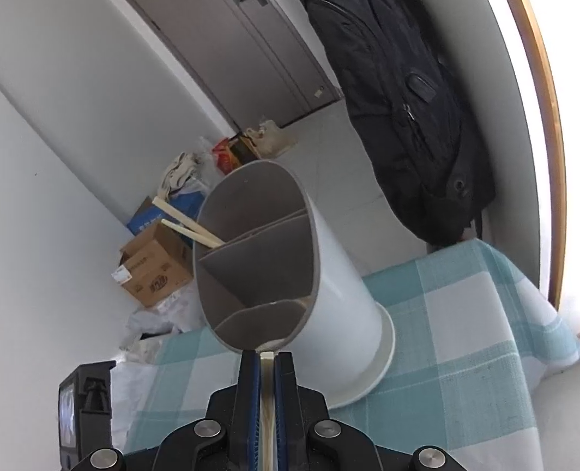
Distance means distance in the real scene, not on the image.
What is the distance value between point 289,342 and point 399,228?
0.878 m

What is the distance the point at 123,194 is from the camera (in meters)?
1.461

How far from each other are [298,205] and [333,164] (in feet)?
4.569

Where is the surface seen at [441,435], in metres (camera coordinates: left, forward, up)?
(-0.107, 0.184, -0.133)

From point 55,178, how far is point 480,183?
1406mm

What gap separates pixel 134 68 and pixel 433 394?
229.9 centimetres

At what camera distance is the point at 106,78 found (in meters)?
1.579

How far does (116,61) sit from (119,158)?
769 mm

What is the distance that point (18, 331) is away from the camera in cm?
79.8

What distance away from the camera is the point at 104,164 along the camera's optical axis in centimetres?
141.4

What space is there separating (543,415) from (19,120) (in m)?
1.847

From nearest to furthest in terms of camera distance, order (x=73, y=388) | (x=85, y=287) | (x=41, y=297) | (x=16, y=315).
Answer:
(x=73, y=388) → (x=16, y=315) → (x=41, y=297) → (x=85, y=287)

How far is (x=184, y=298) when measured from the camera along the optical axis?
1.151 m

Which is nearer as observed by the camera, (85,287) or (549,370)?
(549,370)

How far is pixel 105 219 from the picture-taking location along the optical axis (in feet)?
4.228

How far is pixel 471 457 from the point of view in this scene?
6.26 inches

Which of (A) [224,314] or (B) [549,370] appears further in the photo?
(B) [549,370]

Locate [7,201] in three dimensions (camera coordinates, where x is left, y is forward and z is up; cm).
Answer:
(101.0, 89.7, 15.9)

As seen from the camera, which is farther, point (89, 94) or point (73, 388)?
point (89, 94)

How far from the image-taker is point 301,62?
218.3 centimetres

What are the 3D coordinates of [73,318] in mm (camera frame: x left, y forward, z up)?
(778, 1003, -281)

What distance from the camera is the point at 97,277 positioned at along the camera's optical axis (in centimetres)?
115.4

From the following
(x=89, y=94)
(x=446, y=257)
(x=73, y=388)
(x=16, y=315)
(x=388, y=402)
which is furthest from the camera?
(x=89, y=94)
